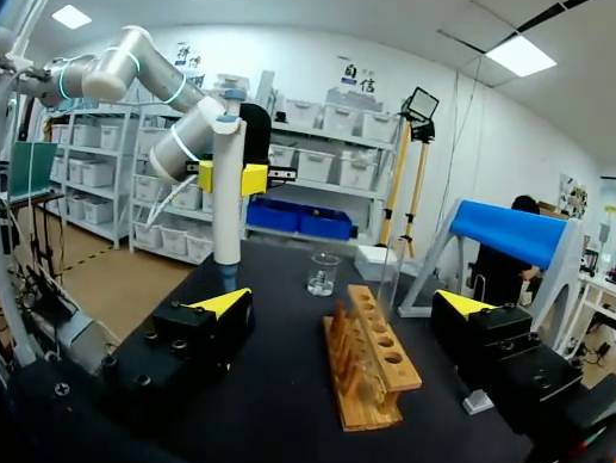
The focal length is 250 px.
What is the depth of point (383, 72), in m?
2.460
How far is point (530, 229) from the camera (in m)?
0.277
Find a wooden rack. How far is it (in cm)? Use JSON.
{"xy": [365, 344], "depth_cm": 27.8}
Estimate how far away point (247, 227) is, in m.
1.931
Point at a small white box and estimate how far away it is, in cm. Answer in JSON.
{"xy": [313, 167], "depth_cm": 197.5}
